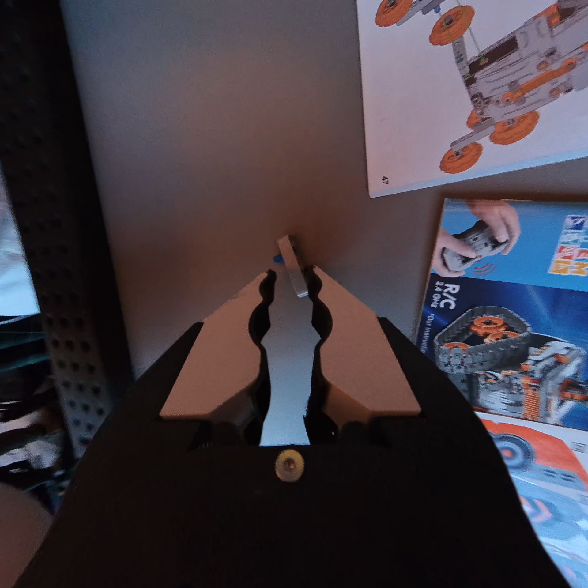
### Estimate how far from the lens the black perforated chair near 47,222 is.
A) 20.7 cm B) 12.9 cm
A) 20.7 cm

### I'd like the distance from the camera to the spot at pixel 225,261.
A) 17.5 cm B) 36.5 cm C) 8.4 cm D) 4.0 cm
A) 17.5 cm

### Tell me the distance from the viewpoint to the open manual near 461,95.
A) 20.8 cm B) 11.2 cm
B) 11.2 cm

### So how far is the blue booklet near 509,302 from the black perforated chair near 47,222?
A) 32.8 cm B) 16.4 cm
A) 32.8 cm

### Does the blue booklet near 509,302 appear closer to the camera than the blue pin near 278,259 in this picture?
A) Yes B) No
A) Yes

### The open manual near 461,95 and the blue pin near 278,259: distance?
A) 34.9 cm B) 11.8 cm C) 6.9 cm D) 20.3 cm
B) 11.8 cm

